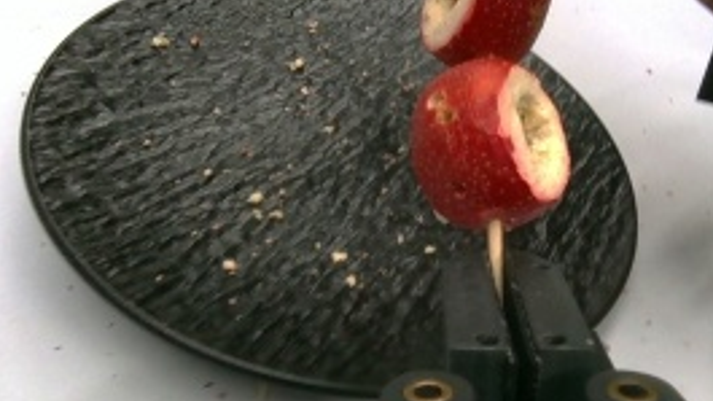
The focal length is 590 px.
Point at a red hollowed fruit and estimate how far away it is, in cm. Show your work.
Position in the image: (488, 138)
Endpoints: (461, 67), (514, 225)
Apparent span = √((514 − 461)² + (225 − 67)²) = 167 px
Actual span ≈ 2.5 cm
Depth = focal length × actual span ÷ apparent span = 590 × 2.5 ÷ 167 = 8.8 cm
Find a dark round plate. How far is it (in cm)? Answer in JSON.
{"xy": [232, 205], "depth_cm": 18.6}
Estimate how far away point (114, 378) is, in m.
0.15
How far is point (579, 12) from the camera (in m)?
0.37
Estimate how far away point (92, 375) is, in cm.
15.3
